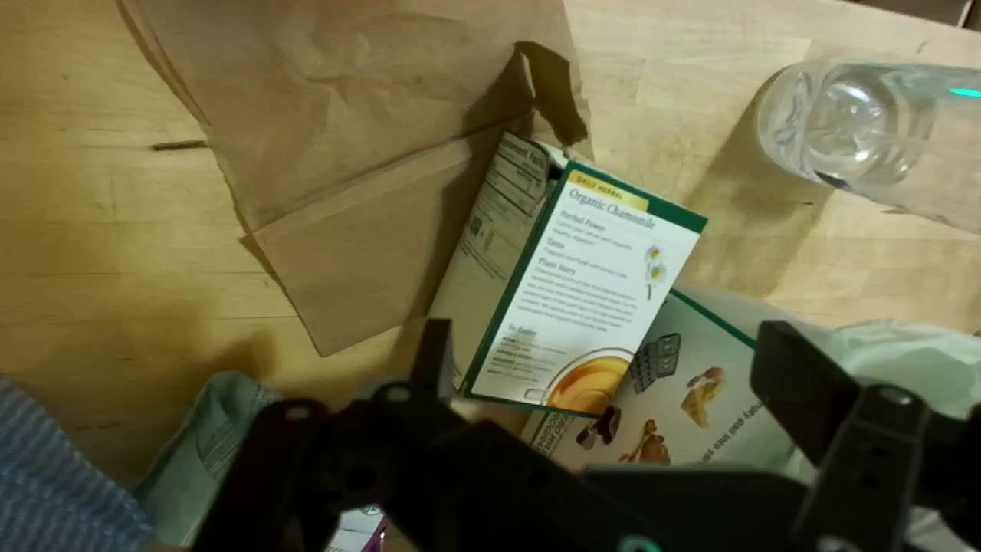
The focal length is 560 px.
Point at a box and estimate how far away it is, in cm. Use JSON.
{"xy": [573, 248], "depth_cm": 23.2}
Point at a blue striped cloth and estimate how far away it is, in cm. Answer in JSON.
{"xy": [70, 512], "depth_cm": 25.1}
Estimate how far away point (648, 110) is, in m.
0.29
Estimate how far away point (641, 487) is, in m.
0.09
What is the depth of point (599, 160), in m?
0.30
